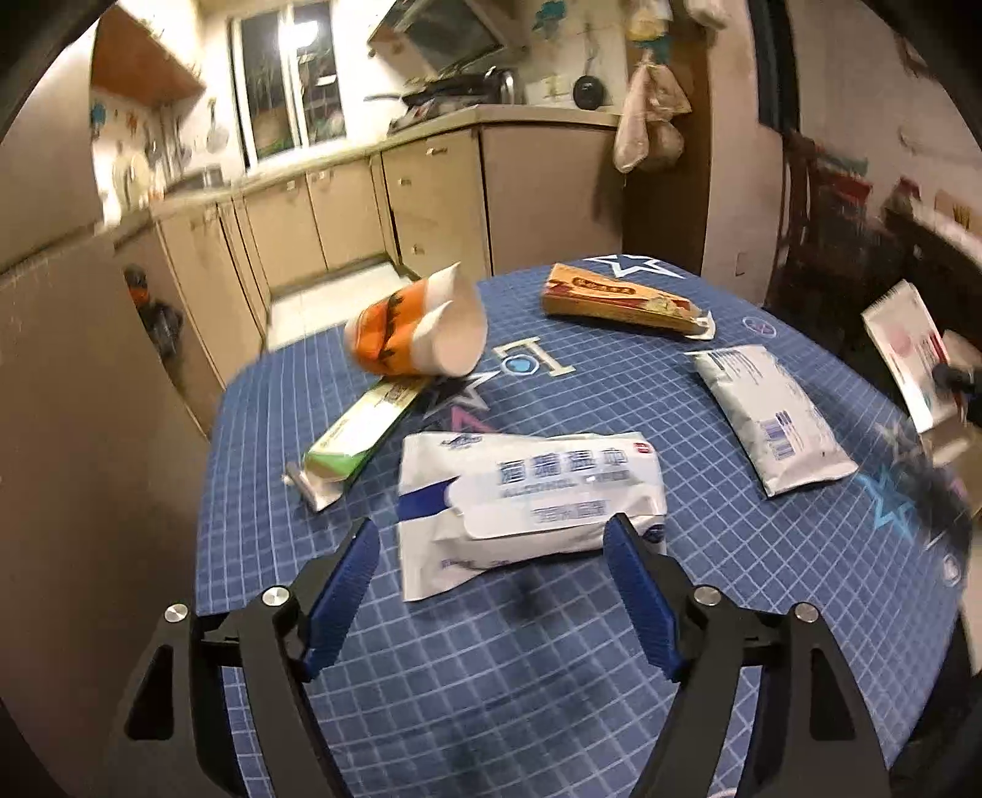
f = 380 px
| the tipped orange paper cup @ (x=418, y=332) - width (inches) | 4 |
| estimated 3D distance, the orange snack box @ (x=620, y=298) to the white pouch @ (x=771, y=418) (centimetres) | 18 |
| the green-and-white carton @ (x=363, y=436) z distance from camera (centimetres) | 22 |
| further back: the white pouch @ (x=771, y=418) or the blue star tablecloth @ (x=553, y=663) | white pouch |
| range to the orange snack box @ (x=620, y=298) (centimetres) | 32 |
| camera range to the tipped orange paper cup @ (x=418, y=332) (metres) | 0.23 |
